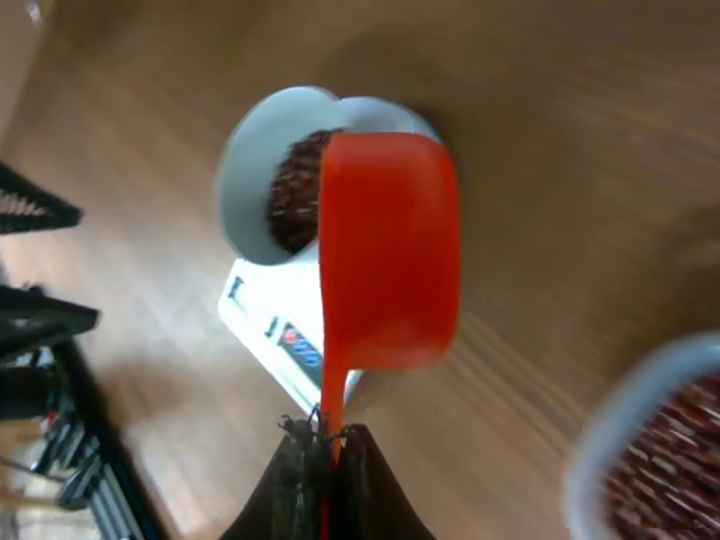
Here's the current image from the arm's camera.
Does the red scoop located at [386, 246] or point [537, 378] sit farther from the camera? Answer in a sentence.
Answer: Ranking the red scoop located at [386, 246] and point [537, 378] by depth, the farther comes out as point [537, 378].
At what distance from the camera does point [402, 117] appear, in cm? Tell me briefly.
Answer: Point [402, 117] is at a depth of 33.1 cm.
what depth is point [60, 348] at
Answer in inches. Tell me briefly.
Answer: Point [60, 348] sits 23.7 in from the camera.
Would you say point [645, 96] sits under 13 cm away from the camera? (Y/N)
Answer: N
